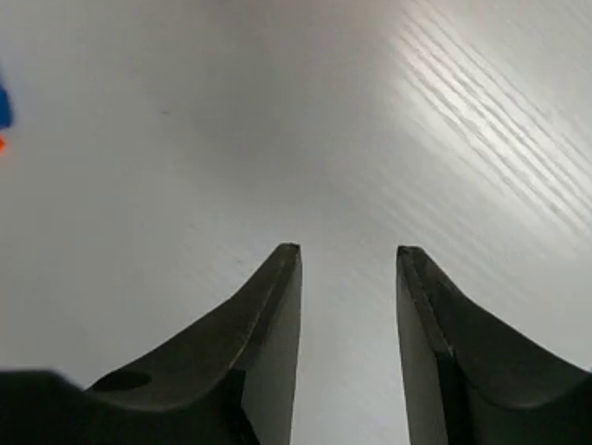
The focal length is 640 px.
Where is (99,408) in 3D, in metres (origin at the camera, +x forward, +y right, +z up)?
(0.043, -0.012, -0.012)

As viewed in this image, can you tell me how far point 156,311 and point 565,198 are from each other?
0.190 m

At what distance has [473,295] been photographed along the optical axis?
285 millimetres

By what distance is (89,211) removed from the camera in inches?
11.45

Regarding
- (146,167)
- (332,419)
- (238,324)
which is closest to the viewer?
(238,324)

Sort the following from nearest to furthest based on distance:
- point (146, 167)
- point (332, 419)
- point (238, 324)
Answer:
point (238, 324) → point (146, 167) → point (332, 419)

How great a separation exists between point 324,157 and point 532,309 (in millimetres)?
117

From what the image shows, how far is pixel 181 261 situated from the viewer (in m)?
0.294

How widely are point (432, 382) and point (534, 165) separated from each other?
21.0cm

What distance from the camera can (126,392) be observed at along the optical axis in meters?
0.073

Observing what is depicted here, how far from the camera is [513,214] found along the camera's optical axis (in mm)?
271

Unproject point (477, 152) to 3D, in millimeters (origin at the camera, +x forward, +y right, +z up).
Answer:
(265, 78, 30)

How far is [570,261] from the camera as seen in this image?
27.5 centimetres

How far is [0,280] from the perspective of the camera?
30.5 centimetres

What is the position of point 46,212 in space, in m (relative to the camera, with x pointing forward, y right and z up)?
(0.293, -0.110, 0.005)

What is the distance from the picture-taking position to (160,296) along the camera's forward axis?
30.0 cm

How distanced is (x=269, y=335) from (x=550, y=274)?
219 mm

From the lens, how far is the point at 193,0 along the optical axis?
0.258m

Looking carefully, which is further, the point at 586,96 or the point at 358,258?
the point at 358,258

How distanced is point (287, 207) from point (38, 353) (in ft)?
0.452

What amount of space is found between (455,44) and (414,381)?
18.3 centimetres

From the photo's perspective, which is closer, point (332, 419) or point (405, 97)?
point (405, 97)

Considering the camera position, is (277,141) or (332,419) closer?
(277,141)
